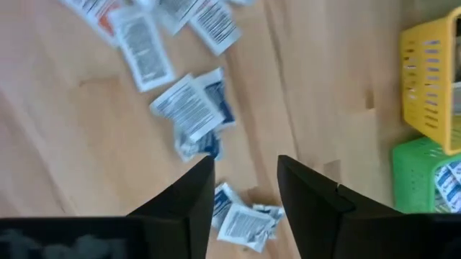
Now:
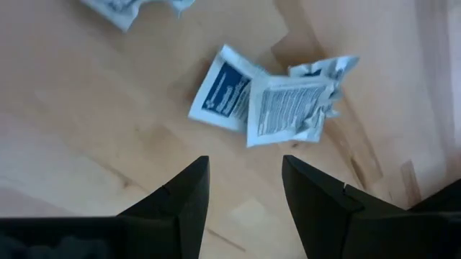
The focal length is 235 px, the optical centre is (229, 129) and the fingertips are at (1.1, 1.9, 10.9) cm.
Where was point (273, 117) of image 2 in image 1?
[237, 227]
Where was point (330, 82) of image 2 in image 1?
[273, 219]
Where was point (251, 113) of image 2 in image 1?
[226, 220]
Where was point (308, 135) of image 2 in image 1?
[255, 246]
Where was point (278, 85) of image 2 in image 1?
[244, 211]
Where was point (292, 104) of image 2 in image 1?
[250, 223]
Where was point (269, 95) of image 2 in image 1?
[238, 214]
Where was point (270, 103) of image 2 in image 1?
[237, 219]
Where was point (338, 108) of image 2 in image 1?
[276, 234]
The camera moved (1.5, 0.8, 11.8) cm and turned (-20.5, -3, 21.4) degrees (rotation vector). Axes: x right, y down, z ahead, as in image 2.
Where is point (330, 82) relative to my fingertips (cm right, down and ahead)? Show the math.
Match in image 1: (273, 219)
Lens distortion: small
With the camera's turn undone = (273, 219) rotated by (20.5, 3, -21.4) degrees = (296, 110)
Disparity in x = 296 - 330 = -34 px
Pixels from centre = 296 - 229 = 67 px
Depth = (focal length * move right - pixels from centre * move ahead) / disparity = (235 * 1.5 - 67 * 11.8) / (-34) = (352.5 - 790.6) / (-34) = -438.1 / (-34) = 12.9 cm
Right of the camera = (x - centre x) * depth / focal length = (330 - 229) * 12.9 / 235 = 5.5 cm
Down from the camera = (y - centre y) * depth / focal length = (82 - 129) * 12.9 / 235 = -2.6 cm
From the fingertips = (right, down, depth) - fingertips = (5.5, -2.6, 12.9) - (1.1, 1.9, 10.9) = (4.4, -4.5, 2.0) cm
Would closing now pinch that exact spot? no
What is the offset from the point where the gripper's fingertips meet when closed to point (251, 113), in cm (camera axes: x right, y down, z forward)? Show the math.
Match in image 1: (226, 220)
Lens distortion: small, but the point shifts too little to triangulate reliably
Depth by eye ≈ 13.8 cm
Right of the camera = (x - centre x) * depth / focal length = (251 - 229) * 13.8 / 235 = 1.3 cm
Down from the camera = (y - centre y) * depth / focal length = (113 - 129) * 13.8 / 235 = -0.9 cm
From the fingertips = (right, down, depth) - fingertips = (1.3, -0.9, 13.8) - (1.1, 1.9, 10.9) = (0.2, -2.8, 2.9) cm
Would closing now pinch that exact spot? no
